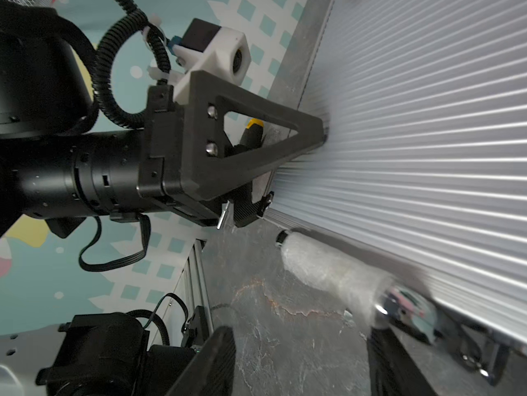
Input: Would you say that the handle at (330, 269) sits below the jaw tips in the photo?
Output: No
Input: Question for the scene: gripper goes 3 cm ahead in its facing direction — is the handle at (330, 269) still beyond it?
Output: No
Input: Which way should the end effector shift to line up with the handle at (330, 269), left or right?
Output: right
